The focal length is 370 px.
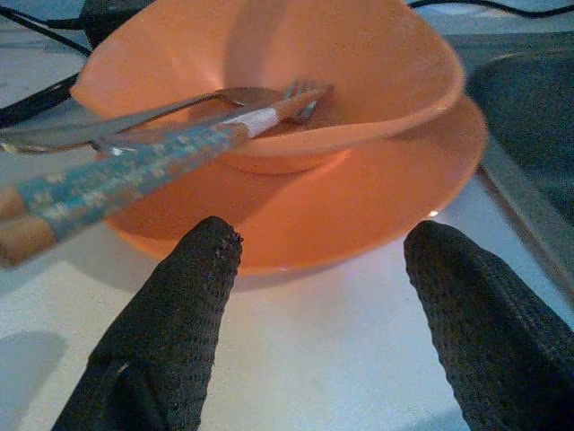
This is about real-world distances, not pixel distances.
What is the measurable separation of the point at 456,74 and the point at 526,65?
0.258 metres

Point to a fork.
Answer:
(300, 94)

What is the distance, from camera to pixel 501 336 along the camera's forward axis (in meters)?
0.063

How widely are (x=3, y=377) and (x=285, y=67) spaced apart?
0.741 feet

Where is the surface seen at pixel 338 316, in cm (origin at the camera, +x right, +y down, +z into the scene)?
(2.1, 4.3, 15.4)

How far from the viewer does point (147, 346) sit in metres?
0.058

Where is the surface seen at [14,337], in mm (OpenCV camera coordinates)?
(-115, 51, 151)

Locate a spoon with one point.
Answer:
[129, 123]

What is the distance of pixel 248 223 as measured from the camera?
17.8cm

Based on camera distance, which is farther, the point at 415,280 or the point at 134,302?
the point at 415,280

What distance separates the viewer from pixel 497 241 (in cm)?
18.3

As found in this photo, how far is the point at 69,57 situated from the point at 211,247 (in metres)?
0.329

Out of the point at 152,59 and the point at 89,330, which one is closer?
the point at 89,330

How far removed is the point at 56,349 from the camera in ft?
0.483

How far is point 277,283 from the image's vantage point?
0.164 meters

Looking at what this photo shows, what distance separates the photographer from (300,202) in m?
0.192

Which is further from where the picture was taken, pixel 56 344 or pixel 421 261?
pixel 56 344

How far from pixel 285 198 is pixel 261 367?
0.087 m

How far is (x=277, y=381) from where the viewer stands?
0.446ft
